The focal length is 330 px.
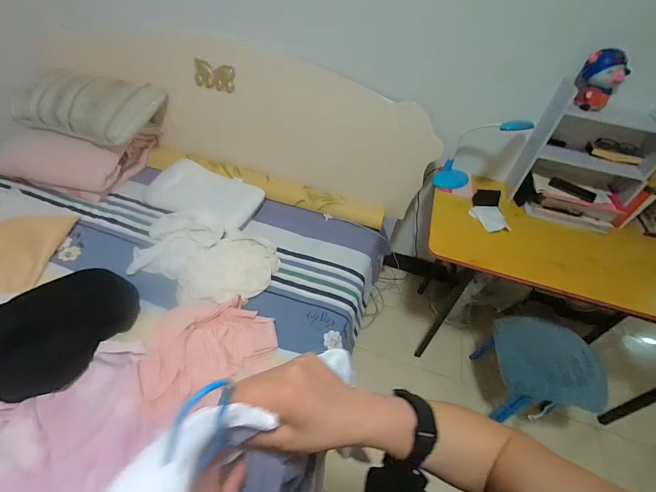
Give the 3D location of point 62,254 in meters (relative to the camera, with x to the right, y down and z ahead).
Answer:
(-1.006, 0.031, 1.234)

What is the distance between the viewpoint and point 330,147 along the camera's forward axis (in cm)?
153.2

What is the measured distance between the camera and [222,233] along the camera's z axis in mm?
1349

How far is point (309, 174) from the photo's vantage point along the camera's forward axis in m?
1.59

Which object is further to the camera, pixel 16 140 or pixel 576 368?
pixel 16 140

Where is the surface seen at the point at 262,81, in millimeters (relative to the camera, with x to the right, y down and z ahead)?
(-314, -789, 1566)

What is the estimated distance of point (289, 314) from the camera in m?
1.19

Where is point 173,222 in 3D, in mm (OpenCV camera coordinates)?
(-641, -97, 1350)

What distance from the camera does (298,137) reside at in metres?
1.57

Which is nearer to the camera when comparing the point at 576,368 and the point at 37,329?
the point at 37,329

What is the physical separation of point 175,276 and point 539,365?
1366 mm

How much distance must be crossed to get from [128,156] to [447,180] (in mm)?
1503

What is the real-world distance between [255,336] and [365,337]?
0.70 metres

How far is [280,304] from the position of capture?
1199 mm

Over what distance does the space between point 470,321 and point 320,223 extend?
916mm

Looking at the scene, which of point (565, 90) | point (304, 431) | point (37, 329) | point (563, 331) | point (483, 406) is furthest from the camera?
point (483, 406)

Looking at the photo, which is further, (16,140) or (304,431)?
(16,140)

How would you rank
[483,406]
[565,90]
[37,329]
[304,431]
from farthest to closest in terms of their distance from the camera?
[483,406] → [565,90] → [37,329] → [304,431]

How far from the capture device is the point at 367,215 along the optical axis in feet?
4.91

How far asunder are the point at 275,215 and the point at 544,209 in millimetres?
1183

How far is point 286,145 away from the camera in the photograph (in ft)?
5.24

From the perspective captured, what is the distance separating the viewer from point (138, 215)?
1411 mm

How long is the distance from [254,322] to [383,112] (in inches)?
40.20
